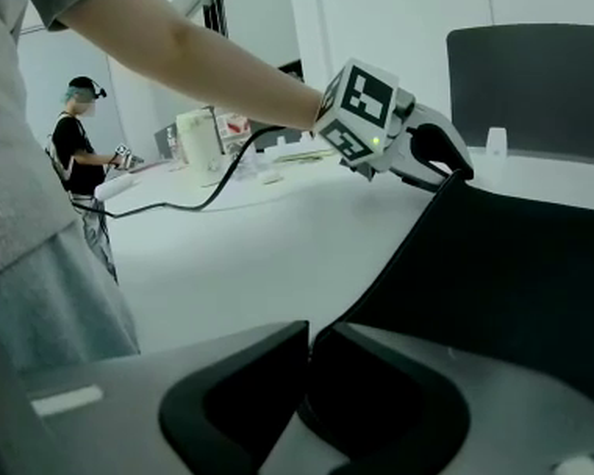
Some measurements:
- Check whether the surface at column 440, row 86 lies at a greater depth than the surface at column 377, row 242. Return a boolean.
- true
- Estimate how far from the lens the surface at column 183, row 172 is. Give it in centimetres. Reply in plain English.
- The distance from the camera to the surface at column 183, row 172 comes out to 86.2 centimeters.
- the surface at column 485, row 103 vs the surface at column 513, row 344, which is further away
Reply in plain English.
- Between the surface at column 485, row 103 and the surface at column 513, row 344, the object deeper in the scene is the surface at column 485, row 103.
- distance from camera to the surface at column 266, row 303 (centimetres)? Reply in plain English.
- The estimated depth of the surface at column 266, row 303 from the camera is 18.5 centimeters.
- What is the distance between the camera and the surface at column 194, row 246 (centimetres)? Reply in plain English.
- The depth of the surface at column 194, row 246 is 30.0 centimeters.
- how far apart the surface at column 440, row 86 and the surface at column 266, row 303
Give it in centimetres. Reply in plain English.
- The distance separating the surface at column 440, row 86 and the surface at column 266, row 303 is roughly 63.0 centimeters.
